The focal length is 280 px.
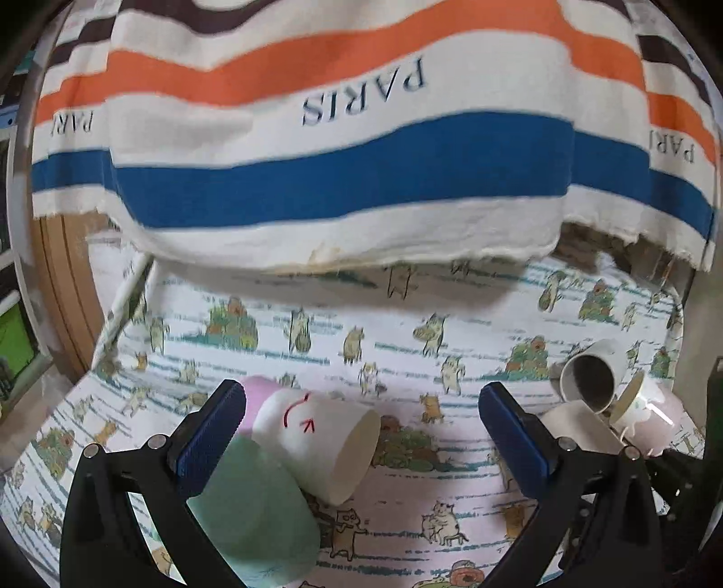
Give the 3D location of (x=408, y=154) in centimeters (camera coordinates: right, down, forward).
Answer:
(3.3, -10.3, 17.3)

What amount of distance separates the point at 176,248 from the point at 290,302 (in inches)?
5.66

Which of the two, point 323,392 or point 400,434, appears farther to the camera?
point 323,392

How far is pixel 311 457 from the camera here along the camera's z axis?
0.480 feet

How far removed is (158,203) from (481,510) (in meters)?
0.393

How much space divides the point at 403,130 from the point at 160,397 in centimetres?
34.9

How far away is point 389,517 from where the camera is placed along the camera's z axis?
0.163 m

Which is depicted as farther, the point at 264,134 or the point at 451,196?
the point at 264,134

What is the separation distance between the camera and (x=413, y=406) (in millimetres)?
276

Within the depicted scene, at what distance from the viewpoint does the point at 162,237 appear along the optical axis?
0.211 m

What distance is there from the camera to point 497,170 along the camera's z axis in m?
0.155

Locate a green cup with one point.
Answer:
[257, 506]

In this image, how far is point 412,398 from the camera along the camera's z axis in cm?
28.7

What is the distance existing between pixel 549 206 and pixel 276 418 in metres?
0.247

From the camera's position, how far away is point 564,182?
159mm

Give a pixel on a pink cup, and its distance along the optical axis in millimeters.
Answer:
(257, 398), 188 millimeters

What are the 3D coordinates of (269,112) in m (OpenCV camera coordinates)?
(-0.089, -0.185, 0.214)

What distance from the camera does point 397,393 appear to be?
0.958ft

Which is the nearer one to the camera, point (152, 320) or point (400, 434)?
point (400, 434)
